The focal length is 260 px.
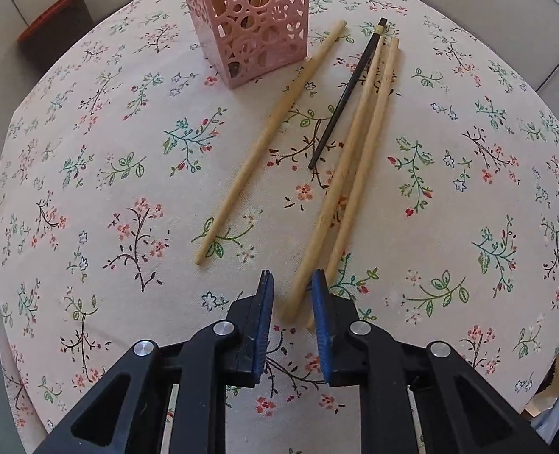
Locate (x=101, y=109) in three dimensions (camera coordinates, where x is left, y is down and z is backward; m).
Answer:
(0.165, -0.104, -0.180)

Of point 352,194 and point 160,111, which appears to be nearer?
point 352,194

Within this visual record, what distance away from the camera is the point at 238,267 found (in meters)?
0.136

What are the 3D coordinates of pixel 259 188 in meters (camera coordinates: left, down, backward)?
(0.012, -0.022, -0.148)

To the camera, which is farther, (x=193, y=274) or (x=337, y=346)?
(x=193, y=274)

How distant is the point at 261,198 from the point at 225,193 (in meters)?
0.022

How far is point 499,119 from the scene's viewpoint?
6.09 inches

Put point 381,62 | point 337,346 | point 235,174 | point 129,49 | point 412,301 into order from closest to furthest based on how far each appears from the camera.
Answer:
point 337,346, point 412,301, point 235,174, point 381,62, point 129,49

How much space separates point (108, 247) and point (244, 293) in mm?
95

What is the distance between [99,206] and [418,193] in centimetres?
21.2

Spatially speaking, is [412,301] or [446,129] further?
[446,129]

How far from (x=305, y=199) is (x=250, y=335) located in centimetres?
8.8

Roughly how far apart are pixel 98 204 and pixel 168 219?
2.51 inches

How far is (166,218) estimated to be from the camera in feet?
0.480

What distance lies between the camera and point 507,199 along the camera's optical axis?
5.34 inches

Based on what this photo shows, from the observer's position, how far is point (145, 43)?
0.662 ft

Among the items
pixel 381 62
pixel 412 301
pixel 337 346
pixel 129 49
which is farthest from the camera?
pixel 129 49

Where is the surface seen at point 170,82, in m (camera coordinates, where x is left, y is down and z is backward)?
(0.093, -0.118, -0.180)

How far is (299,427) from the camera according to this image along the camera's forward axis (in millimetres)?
110

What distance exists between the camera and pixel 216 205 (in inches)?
5.77

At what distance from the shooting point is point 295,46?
0.161m

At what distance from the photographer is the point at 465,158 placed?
0.479 ft

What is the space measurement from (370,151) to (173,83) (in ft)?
0.537
